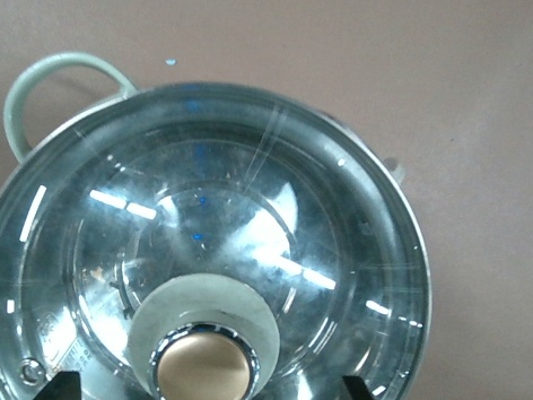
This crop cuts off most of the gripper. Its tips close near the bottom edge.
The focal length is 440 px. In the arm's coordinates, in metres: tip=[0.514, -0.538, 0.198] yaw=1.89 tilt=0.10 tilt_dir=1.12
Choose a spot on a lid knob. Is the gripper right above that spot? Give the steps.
Lid knob: at (203, 372)
Spot straight below the gripper: (210, 388)
Error right in the image ≈ -0.003 m
Error up in the image ≈ 0.006 m
Image right, in the arm's axes = (cos(yaw), sin(yaw)) = (cos(1.89), sin(1.89)) = (-0.314, 0.949)
Image up, in the arm's axes = (-sin(yaw), cos(yaw)) = (-0.949, -0.314)
Move = error right · image right + error up · image up = -0.003 · (-0.314, 0.949) + 0.006 · (-0.949, -0.314) = (-0.005, -0.005) m
New position = tip + move = (0.514, -0.538) + (-0.005, -0.005) = (0.509, -0.543) m
Length of the move = √((-0.005)² + (-0.005)²) = 0.007 m
Lined up (within 0.02 m)? 0.007 < 0.02, so yes
